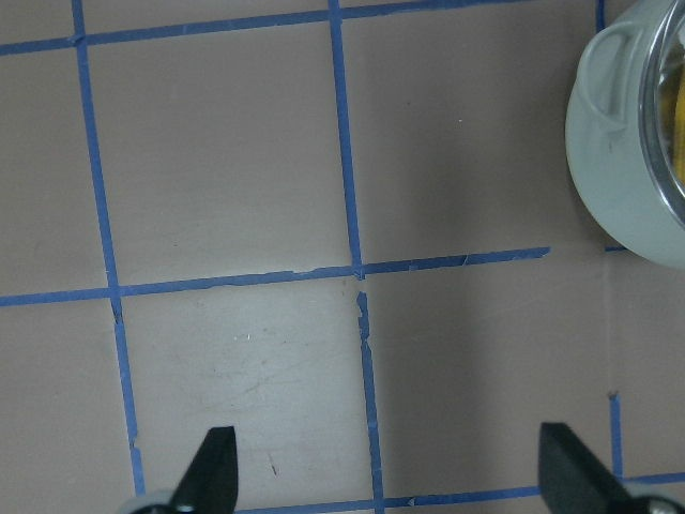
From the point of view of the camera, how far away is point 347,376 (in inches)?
19.23

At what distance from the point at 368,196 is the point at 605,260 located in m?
0.235

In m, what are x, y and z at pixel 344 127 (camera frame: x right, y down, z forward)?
(-0.001, -0.123, 0.467)

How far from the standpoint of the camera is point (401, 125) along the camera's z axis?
1.529ft

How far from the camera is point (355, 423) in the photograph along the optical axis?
49.3 centimetres

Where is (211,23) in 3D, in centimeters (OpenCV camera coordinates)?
(-12.4, -21.9, 46.0)

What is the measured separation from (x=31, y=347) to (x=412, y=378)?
378mm

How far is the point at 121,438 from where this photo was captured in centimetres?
49.8

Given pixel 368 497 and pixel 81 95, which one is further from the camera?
pixel 368 497

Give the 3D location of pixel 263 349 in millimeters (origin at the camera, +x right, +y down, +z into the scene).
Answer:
(-80, 89, 487)

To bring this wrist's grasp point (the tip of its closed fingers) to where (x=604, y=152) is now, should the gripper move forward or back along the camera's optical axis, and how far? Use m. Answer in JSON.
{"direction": "forward", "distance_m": 0.221}

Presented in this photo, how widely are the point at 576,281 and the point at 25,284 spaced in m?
0.535

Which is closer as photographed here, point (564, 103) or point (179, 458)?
point (564, 103)

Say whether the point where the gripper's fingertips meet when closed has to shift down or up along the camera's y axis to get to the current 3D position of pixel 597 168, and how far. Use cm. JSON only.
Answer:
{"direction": "up", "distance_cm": 13.0}

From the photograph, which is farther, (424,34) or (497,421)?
(497,421)

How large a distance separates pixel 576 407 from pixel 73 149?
547 mm

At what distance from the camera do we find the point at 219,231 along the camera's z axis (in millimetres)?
477

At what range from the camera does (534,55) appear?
459 millimetres

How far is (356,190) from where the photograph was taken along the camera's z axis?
0.472 meters

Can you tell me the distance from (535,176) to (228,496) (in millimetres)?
419

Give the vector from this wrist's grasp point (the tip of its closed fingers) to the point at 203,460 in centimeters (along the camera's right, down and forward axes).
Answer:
(-4.8, -0.7, -3.5)

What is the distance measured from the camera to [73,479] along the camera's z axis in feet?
1.648

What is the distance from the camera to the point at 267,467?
0.498m

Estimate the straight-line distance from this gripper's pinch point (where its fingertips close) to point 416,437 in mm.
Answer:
359

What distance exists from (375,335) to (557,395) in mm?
189
